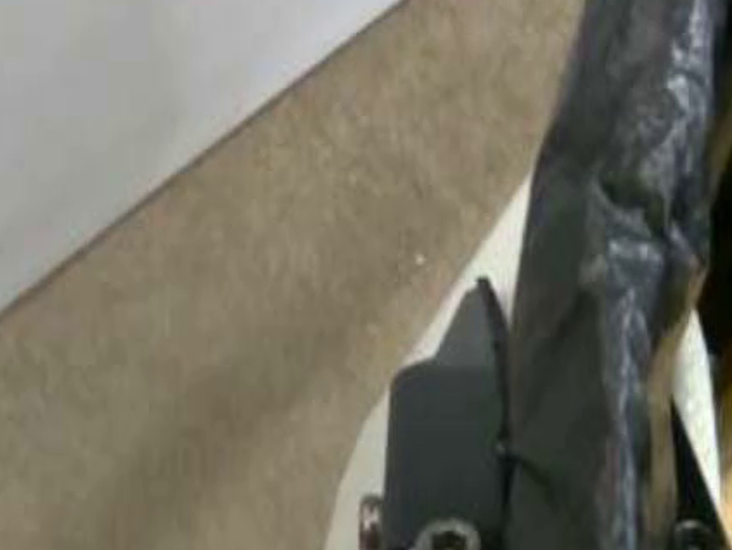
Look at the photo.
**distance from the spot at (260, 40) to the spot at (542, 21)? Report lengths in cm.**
roughly 26.6 centimetres

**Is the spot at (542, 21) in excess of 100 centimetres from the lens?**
no

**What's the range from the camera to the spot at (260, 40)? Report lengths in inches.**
I'd say 19.8 inches.

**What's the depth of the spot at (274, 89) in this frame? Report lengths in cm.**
Depth: 56.1 centimetres.

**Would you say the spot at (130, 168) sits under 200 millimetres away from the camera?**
no

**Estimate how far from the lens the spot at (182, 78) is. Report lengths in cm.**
Estimated at 46.3 centimetres.

